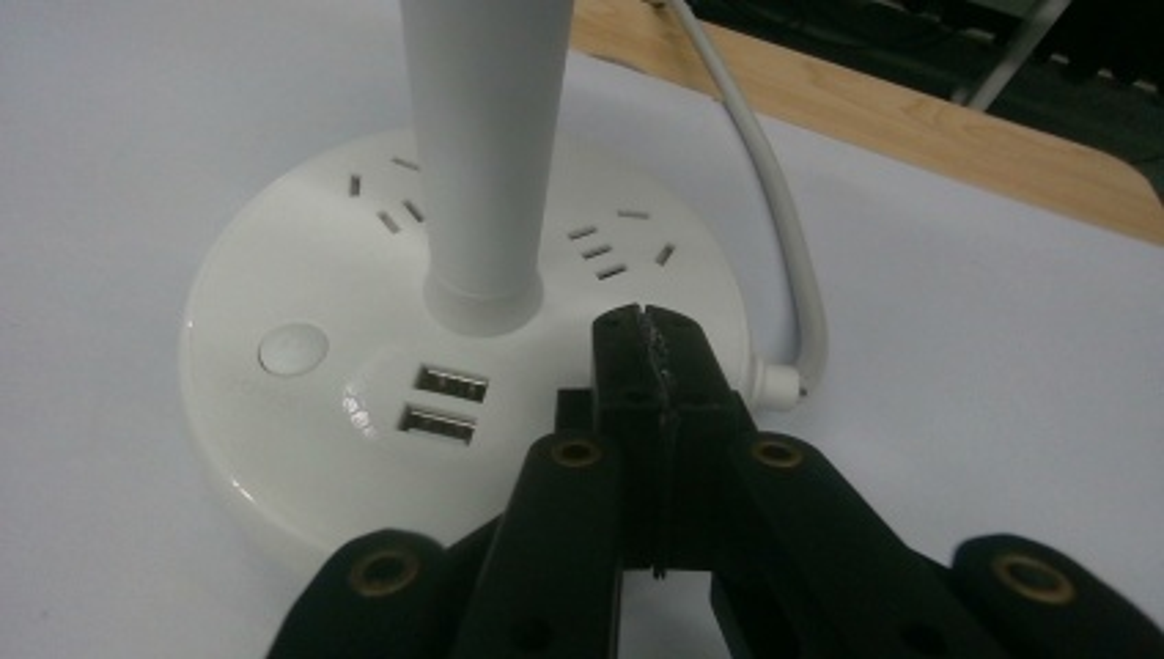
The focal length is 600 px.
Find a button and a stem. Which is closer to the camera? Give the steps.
Button: at (292, 347), depth ≈ 11.2 cm
Stem: at (479, 152), depth ≈ 8.6 cm
Comparison: 8.6 < 11.2
Closer: stem
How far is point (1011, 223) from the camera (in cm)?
21.7
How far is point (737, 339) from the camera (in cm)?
12.9
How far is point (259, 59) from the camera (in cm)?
20.8
